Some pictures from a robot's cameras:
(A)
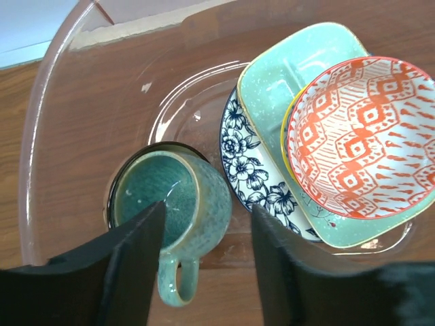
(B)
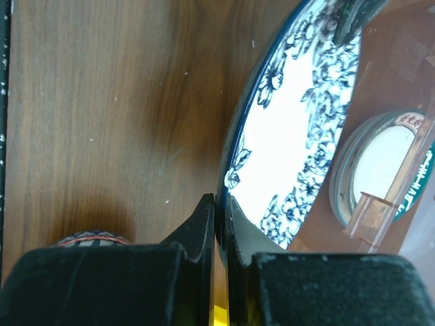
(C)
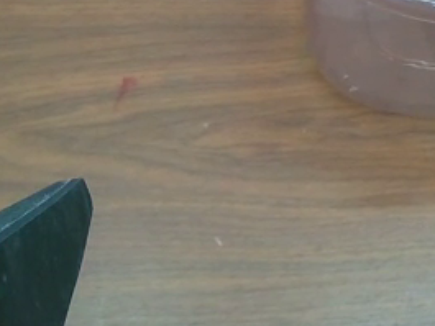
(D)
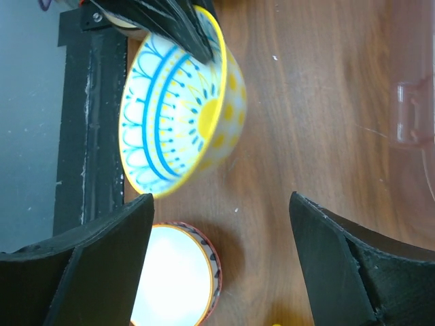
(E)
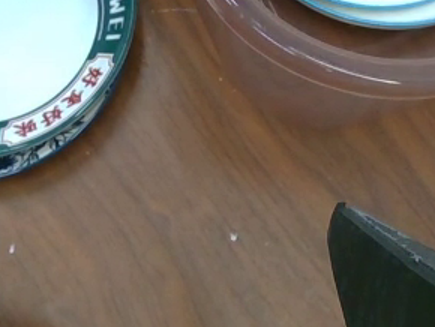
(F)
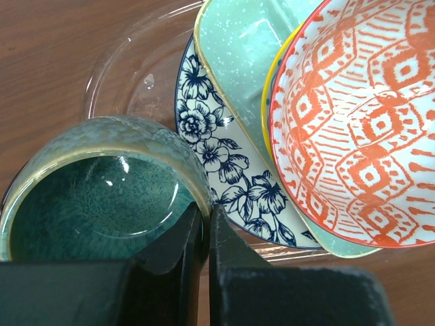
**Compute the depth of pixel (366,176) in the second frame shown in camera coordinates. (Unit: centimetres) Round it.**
~42 centimeters

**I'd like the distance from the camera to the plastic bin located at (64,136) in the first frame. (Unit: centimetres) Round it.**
~36 centimeters

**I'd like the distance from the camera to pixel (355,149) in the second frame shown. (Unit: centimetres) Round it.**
~38 centimeters

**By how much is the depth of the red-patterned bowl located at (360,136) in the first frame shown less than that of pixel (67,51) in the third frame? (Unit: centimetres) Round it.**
22 centimeters

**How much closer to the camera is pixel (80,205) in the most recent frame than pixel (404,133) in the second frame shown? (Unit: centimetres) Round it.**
27 centimeters

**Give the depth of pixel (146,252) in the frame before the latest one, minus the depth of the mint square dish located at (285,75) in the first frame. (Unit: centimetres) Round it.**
9 centimeters

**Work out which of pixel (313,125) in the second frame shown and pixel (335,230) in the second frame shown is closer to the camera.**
pixel (313,125) in the second frame shown

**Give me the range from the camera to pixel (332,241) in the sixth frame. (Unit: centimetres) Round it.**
~20 centimeters

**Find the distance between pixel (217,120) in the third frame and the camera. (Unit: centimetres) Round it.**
~43 centimeters

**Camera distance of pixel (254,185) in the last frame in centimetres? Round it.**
~22 centimeters

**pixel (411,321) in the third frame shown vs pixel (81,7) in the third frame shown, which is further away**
pixel (81,7) in the third frame shown

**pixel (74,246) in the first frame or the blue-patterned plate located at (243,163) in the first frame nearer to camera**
the blue-patterned plate located at (243,163) in the first frame

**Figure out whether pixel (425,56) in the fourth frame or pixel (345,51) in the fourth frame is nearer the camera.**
pixel (425,56) in the fourth frame

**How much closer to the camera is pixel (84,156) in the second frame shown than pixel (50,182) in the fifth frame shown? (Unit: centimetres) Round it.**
10 centimeters

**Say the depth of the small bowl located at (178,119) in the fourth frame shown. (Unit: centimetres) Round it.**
~22 centimeters

